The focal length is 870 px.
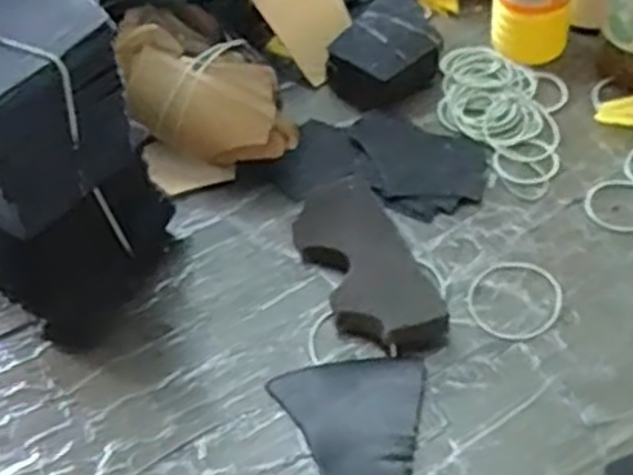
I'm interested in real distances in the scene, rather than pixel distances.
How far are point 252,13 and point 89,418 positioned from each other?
33.4 centimetres

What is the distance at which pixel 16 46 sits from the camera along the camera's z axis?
38.5 cm

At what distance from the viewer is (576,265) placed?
52.3cm

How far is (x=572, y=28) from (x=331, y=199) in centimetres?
23.3

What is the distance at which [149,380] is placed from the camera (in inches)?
19.33

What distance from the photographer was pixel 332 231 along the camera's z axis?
0.536m

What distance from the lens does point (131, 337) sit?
51.2cm

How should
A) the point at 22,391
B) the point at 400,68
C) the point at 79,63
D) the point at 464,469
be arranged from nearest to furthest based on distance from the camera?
the point at 79,63 → the point at 464,469 → the point at 22,391 → the point at 400,68

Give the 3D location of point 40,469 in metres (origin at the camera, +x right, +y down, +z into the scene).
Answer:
(-0.147, 0.124, 0.457)

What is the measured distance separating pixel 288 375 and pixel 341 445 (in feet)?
0.185

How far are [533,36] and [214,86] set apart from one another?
0.241 metres

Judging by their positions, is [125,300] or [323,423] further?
[125,300]

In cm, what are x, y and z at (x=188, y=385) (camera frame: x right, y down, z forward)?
(-7.3, 8.3, 48.7)

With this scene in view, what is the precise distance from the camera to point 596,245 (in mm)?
531

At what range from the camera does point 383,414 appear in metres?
0.459

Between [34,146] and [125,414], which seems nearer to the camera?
[34,146]

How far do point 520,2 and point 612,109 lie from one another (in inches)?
3.86

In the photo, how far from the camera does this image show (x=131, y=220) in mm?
507

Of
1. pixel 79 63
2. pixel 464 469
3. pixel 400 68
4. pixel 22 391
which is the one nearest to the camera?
pixel 79 63

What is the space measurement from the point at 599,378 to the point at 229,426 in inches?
7.98

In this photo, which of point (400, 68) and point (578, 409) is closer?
point (578, 409)

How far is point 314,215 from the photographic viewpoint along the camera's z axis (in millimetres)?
550

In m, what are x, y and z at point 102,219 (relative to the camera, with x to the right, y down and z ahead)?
(-0.120, -0.010, 0.482)
